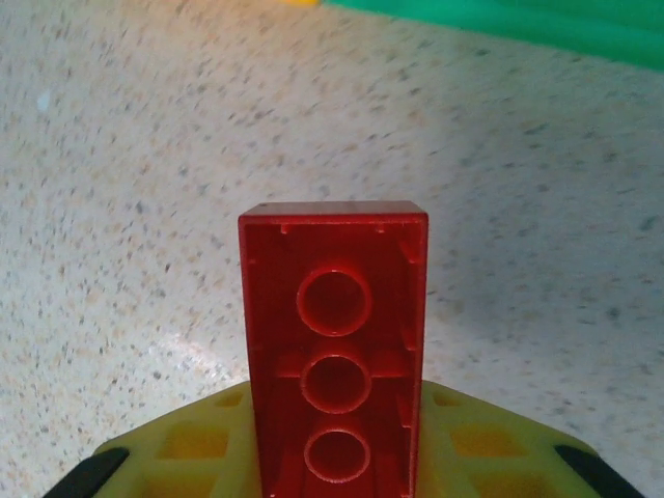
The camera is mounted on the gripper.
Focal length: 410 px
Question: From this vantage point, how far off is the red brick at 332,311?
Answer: about 7.6 centimeters

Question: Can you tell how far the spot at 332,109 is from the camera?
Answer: about 15.7 centimeters

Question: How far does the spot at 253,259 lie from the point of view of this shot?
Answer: about 7.2 centimeters

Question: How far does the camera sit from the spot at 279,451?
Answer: about 8.2 centimeters

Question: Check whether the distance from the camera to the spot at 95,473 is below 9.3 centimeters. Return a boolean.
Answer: true

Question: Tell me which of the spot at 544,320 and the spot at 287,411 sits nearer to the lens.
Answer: the spot at 287,411

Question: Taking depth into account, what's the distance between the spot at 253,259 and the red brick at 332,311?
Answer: about 1.7 centimeters

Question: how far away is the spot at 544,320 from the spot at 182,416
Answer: about 12.2 centimeters

